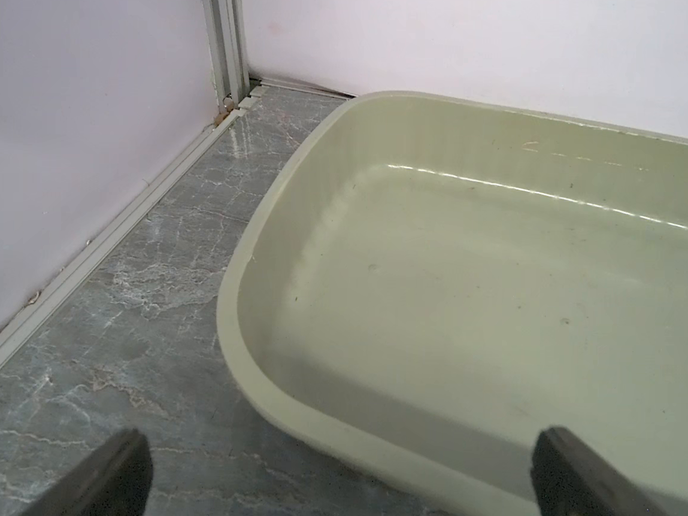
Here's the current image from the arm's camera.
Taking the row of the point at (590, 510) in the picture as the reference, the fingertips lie above it.
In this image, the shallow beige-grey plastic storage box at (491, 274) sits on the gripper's right.
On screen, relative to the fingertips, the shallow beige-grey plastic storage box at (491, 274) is higher.
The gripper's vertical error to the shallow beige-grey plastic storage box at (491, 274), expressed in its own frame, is 6.4 cm down.
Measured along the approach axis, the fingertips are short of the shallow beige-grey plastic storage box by 16.4 cm.
